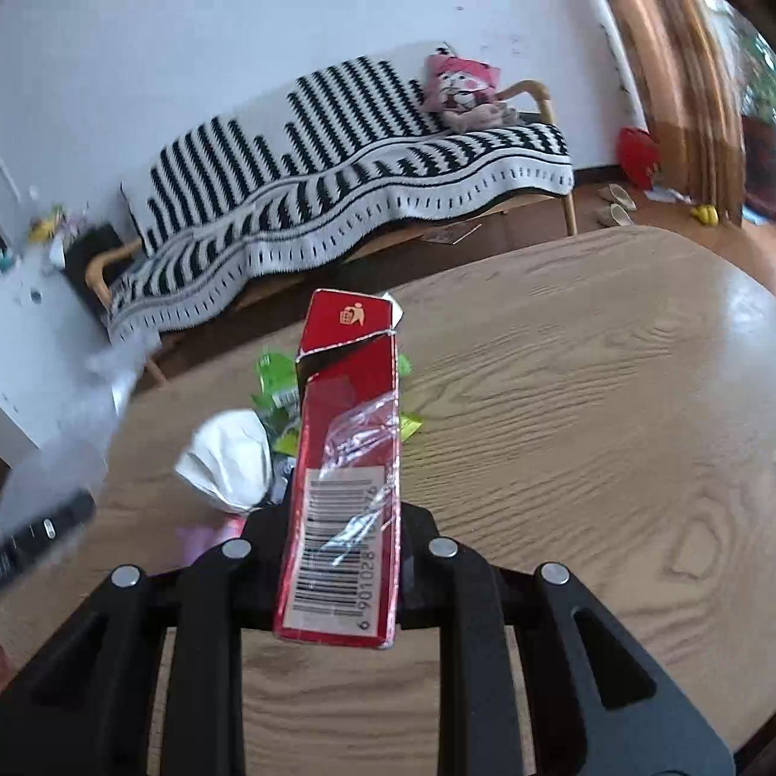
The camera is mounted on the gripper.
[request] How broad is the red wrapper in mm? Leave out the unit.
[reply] 24
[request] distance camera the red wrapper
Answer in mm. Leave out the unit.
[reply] 69
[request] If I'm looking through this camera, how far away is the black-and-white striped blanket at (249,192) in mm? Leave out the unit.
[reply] 1301
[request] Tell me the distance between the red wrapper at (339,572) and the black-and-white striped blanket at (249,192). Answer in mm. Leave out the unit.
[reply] 1538
